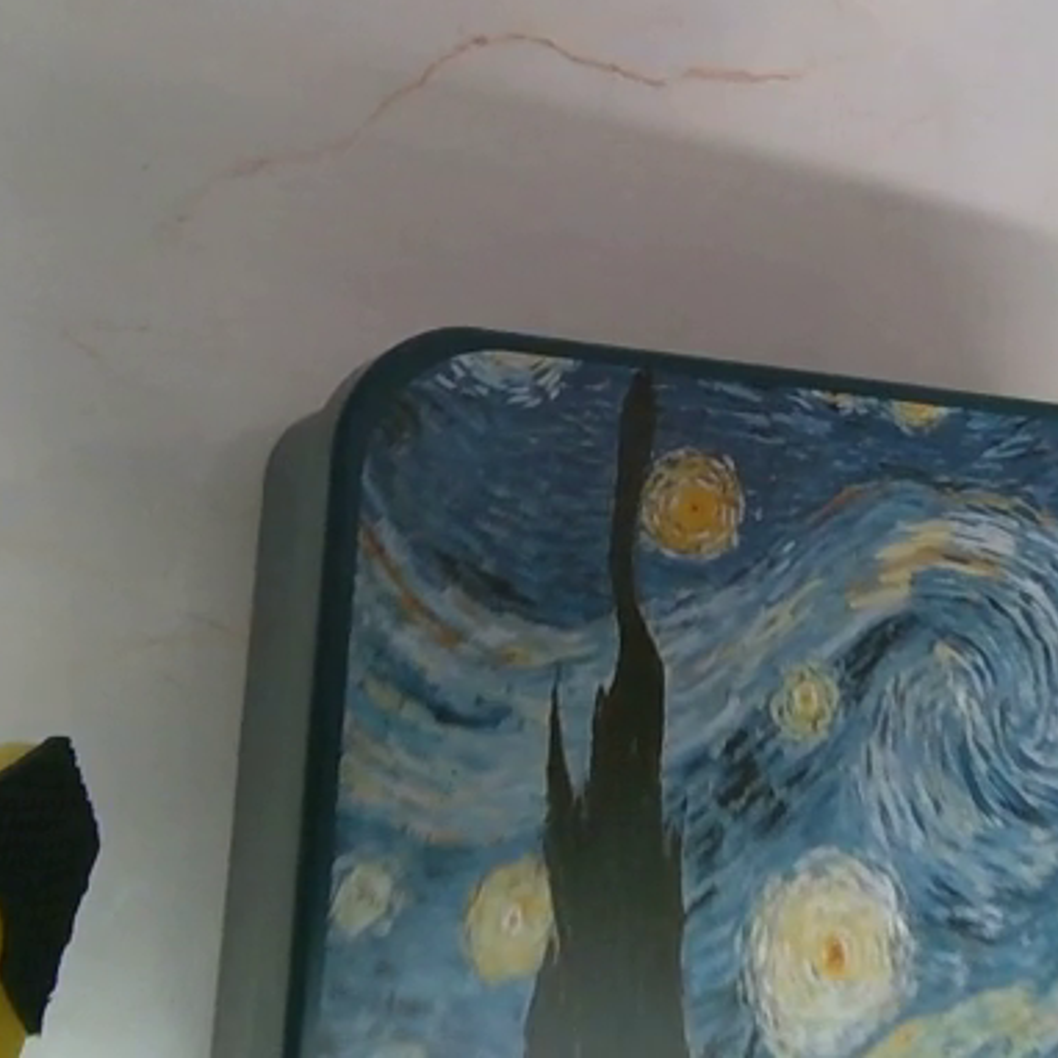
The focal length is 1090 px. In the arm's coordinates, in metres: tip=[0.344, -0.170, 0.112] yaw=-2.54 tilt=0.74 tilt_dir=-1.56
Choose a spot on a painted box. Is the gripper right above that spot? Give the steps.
Painted box: pixel (879, 729)
Going straight down, the gripper lands at: (526, 756)
Offset right in the image ≈ 0.045 m
Offset up in the image ≈ -0.001 m
Image right, in the arm's axes = (cos(yaw), sin(yaw)) = (cos(-2.54), sin(-2.54)) = (-0.824, -0.566)
Image up, in the arm's axes = (-sin(yaw), cos(yaw)) = (0.566, -0.824)
Move = offset right × image right + offset up × image up = 0.045 × (-0.824, -0.566) + (-0.001) × (0.566, -0.824) = (-0.038, -0.025) m
New position = tip + move = (0.344, -0.170) + (-0.038, -0.025) = (0.306, -0.195) m
Length of the move = √((-0.038)² + (-0.025)²) = 0.045 m
Lined up (within 0.02 m)? 0.045 ≥ 0.02, so no
